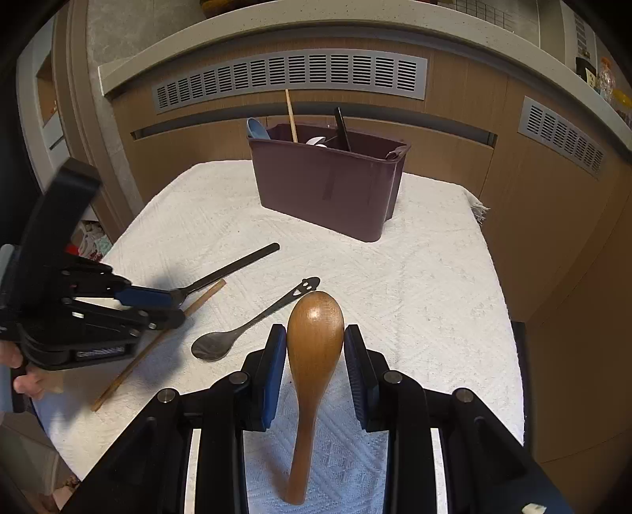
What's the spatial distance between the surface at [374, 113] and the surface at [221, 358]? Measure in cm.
43.0
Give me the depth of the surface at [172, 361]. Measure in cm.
17.8
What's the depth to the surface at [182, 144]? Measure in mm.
474
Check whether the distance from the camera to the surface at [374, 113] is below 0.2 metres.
Nope.
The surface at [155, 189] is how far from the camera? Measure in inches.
23.6
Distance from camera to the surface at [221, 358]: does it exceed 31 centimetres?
Nope.
